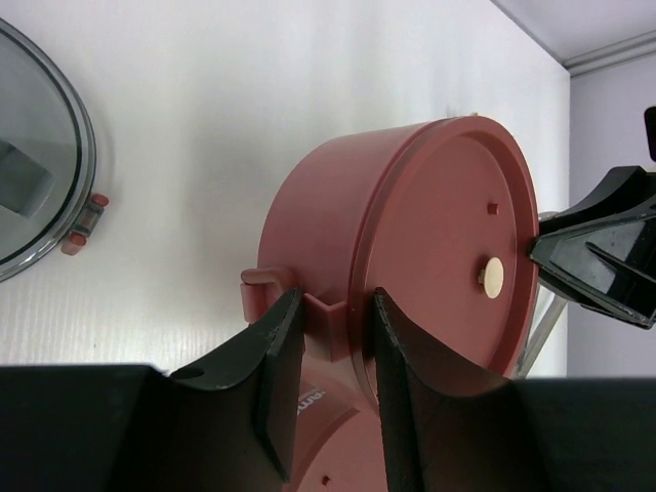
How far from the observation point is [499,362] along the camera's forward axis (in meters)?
0.222

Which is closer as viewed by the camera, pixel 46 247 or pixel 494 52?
pixel 46 247

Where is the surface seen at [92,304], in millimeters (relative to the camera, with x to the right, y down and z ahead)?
(-144, 35, 238)

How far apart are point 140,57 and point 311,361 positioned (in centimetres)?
23.0

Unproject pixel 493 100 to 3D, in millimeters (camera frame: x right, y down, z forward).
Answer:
(223, -203, 553)

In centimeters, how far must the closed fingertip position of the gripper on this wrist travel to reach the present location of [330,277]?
1.2

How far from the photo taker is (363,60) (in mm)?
389

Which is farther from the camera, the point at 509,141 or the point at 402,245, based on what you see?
the point at 509,141

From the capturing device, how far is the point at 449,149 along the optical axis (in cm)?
16.9

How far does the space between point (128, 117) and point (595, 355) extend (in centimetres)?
81.2

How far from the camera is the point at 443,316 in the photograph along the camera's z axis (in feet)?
0.630

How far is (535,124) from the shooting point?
640mm

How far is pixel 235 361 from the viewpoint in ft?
0.269

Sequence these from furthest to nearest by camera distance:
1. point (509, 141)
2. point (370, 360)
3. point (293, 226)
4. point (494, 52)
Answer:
point (494, 52) > point (509, 141) > point (293, 226) > point (370, 360)

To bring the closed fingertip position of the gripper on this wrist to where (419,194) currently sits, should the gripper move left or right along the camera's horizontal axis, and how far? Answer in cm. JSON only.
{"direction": "right", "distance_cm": 3.4}

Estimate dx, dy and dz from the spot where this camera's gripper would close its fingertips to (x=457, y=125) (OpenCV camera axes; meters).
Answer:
(0.048, -0.067, 0.007)

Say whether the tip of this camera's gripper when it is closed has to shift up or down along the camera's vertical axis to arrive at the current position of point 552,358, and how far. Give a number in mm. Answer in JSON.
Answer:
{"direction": "down", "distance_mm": 171}

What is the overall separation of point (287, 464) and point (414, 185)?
0.110 m

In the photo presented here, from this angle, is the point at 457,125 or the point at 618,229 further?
the point at 618,229

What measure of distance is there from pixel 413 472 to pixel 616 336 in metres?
0.802

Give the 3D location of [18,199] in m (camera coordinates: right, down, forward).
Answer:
(-0.144, -0.022, 0.181)

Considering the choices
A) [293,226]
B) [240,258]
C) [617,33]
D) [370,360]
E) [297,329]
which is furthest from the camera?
[617,33]

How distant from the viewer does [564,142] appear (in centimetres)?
71.6

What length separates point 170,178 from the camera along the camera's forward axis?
0.883ft

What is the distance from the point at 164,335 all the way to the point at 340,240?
0.180 meters

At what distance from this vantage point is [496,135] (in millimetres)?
178

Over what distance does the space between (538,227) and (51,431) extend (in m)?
0.239
